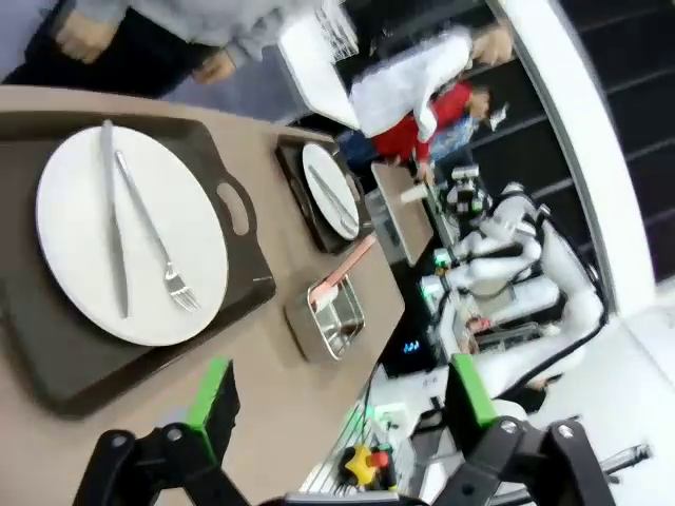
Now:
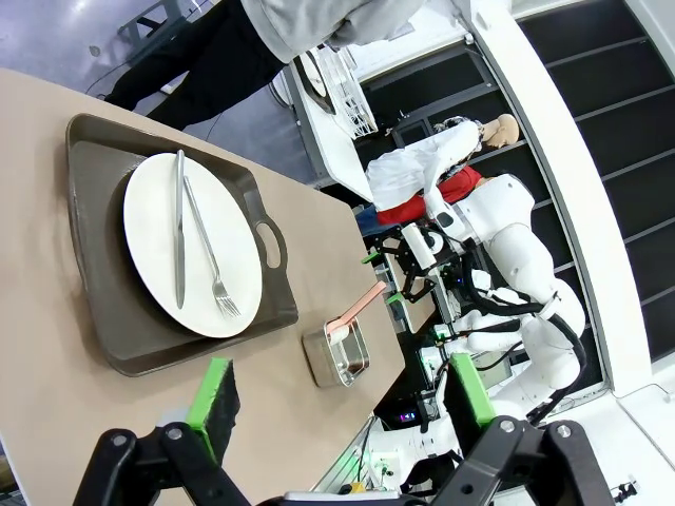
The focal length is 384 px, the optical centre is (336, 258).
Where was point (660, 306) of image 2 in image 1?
[665, 226]
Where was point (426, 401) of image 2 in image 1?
[430, 330]
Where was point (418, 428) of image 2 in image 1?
[422, 372]
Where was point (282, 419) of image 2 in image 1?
[267, 410]
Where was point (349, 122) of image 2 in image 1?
[327, 46]
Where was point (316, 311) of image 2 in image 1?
[299, 272]
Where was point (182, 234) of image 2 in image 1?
[118, 226]
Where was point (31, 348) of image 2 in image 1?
out of view
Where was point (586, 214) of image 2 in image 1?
[584, 130]
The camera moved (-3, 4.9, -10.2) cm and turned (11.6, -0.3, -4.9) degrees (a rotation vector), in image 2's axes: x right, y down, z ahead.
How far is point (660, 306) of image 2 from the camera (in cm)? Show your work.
Same point in image 1: (665, 226)
Lens distortion: too large to triangulate
Depth ~ 327.9 cm
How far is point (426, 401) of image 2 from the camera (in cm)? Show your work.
Same point in image 1: (430, 330)
Lens distortion: too large to triangulate
Depth ~ 231.3 cm
